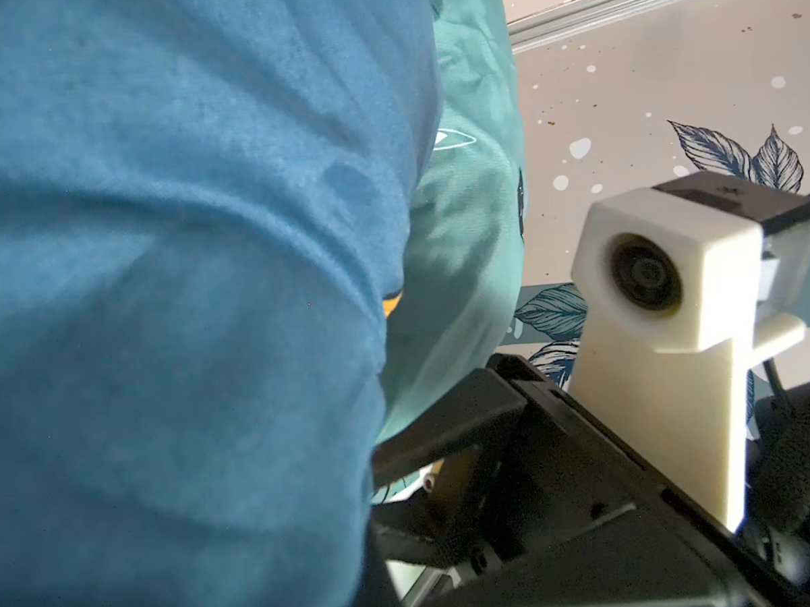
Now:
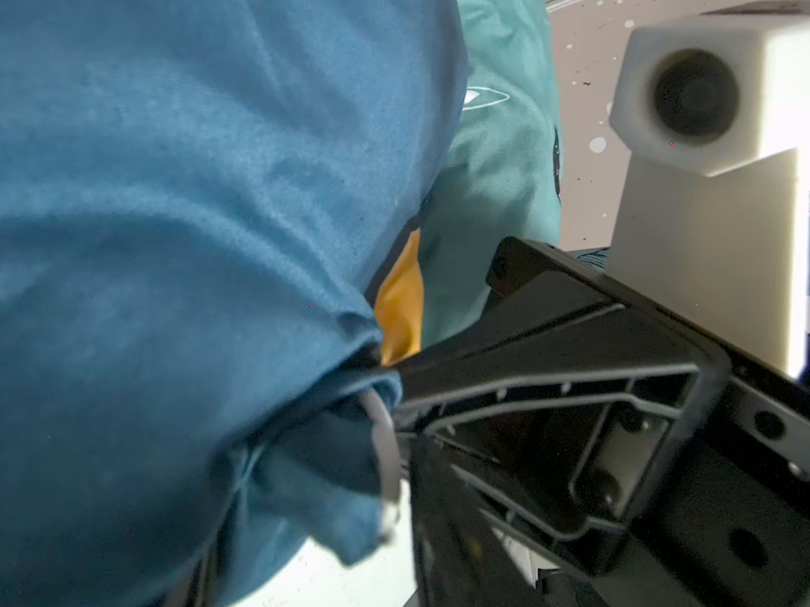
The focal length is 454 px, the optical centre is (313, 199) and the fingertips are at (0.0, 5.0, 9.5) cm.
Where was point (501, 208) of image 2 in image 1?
[466, 248]
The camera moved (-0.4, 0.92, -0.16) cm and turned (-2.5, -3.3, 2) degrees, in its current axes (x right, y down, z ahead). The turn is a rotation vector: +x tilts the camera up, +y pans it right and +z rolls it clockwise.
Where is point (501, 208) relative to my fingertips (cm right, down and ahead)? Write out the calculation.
Same point in image 1: (466, 248)
Lens distortion: small, but non-square pixels can throw off triangulation
Depth by eye ≈ 31.8 cm
Right of the camera = (x − centre x) × depth ÷ focal length = (501 − 313) × 31.8 ÷ 454 = 13.2 cm
Down from the camera = (y − centre y) × depth ÷ focal length = (208 − 199) × 31.8 ÷ 454 = 0.6 cm
From the fingertips = (right, down, depth) − fingertips = (13.2, 0.6, 31.8) − (0.0, 5.0, 9.5) = (13.2, -4.4, 22.3) cm
Between the fingers? no
